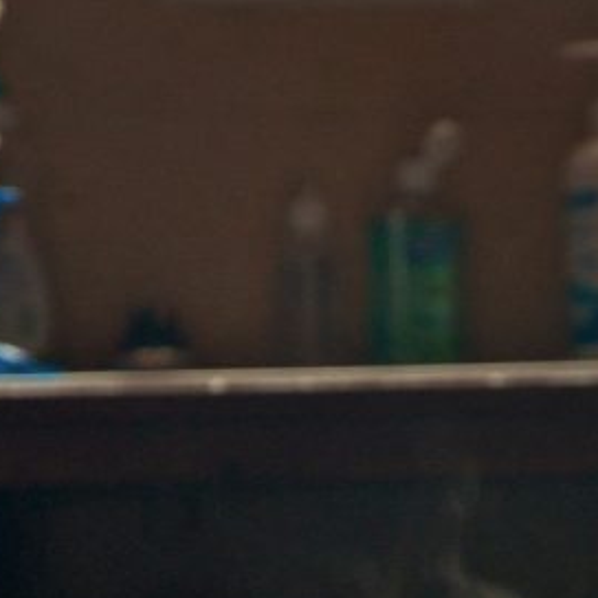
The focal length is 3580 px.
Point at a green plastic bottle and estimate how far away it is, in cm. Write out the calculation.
Pixel: (418, 262)
Opposite edges: (410, 363), (434, 124)
Span in the image = √((434 − 410)² + (363 − 124)²) = 240 px
Real span ≈ 17.0 cm
Depth = focal length × real span / span in the image = 3580 × 17.0 / 240 = 253.6 cm
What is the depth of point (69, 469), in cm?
206.0
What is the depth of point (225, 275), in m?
2.545
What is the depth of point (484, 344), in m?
2.565
